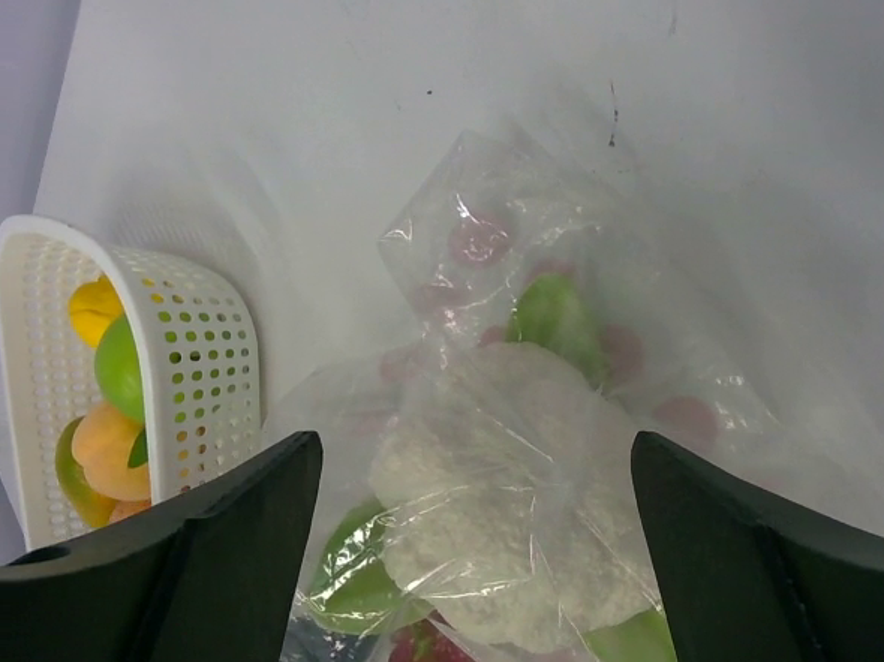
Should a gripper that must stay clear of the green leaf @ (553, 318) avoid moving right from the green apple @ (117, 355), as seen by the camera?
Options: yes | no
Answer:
yes
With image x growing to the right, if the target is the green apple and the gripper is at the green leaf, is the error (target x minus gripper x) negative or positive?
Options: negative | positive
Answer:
negative
